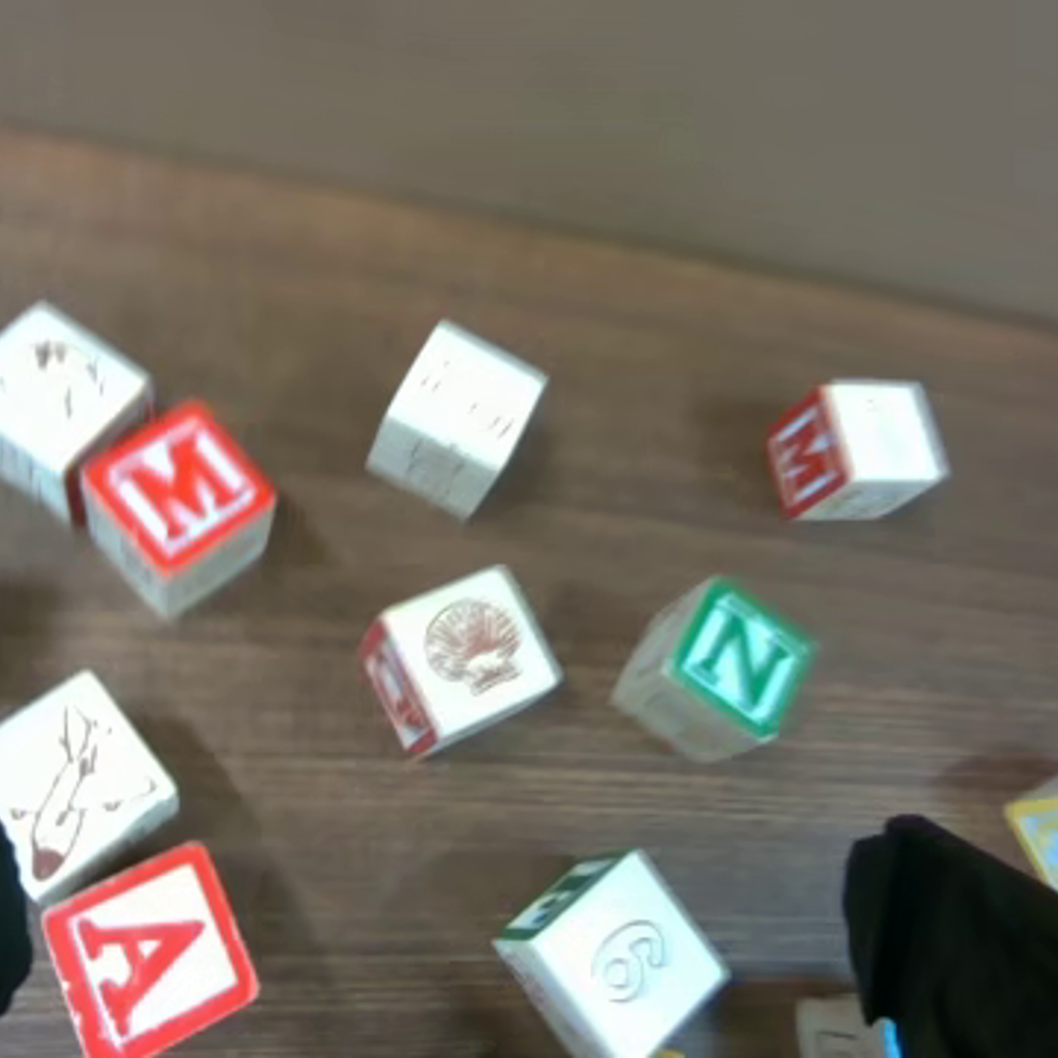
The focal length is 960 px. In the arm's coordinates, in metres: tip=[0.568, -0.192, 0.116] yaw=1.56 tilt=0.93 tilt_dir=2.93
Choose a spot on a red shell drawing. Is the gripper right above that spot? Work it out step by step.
Red shell drawing: at (471, 636)
Going straight down, the gripper lands at: (294, 929)
Gap right in the picture ≈ 0.030 m
Gap up in the picture ≈ 0.058 m
Picture right, in the arm's axes = (cos(yaw), sin(yaw)) = (cos(1.56), sin(1.56)) = (0.011, 1.000)
Picture up, in the arm's axes = (-sin(yaw), cos(yaw)) = (-1.000, 0.011)
Move = gap right × picture right + gap up × picture up = 0.030 × (0.011, 1.000) + 0.058 × (-1.000, 0.011) = (-0.058, 0.031) m
Goal = tip + move = (0.568, -0.192) + (-0.058, 0.031) = (0.510, -0.161) m
Length of the move = √((-0.058)² + 0.031²) = 0.066 m
Lined up (within 0.02 m)? 0.066 ≥ 0.02, so no
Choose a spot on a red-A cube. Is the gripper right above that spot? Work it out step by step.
Red-A cube: at (151, 959)
Going straight down, the gripper lands at: (294, 929)
Gap right in the picture ≈ -0.028 m
Gap up in the picture ≈ -0.007 m
Picture right, in the arm's axes = (cos(yaw), sin(yaw)) = (cos(1.56), sin(1.56)) = (0.011, 1.000)
Picture up, in the arm's axes = (-sin(yaw), cos(yaw)) = (-1.000, 0.011)
Move = gap right × picture right + gap up × picture up = -0.028 × (0.011, 1.000) + (-0.007) × (-1.000, 0.011) = (0.007, -0.028) m
Goal = tip + move = (0.568, -0.192) + (0.007, -0.028) = (0.575, -0.220) m
Length of the move = √(0.007² + (-0.028)²) = 0.029 m
Lined up (within 0.02 m)? 0.029 ≥ 0.02, so no
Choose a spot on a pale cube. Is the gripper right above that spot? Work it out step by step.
Pale cube: at (609, 956)
Going straight down, the gripper lands at: (294, 929)
Gap right in the picture ≈ 0.060 m
Gap up in the picture ≈ -0.005 m
Picture right, in the arm's axes = (cos(yaw), sin(yaw)) = (cos(1.56), sin(1.56)) = (0.011, 1.000)
Picture up, in the arm's axes = (-sin(yaw), cos(yaw)) = (-1.000, 0.011)
Move = gap right × picture right + gap up × picture up = 0.060 × (0.011, 1.000) + (-0.005) × (-1.000, 0.011) = (0.006, 0.060) m
Goal = tip + move = (0.568, -0.192) + (0.006, 0.060) = (0.574, -0.132) m
Length of the move = √(0.006² + 0.060²) = 0.060 m
Lined up (within 0.02 m)? 0.060 ≥ 0.02, so no
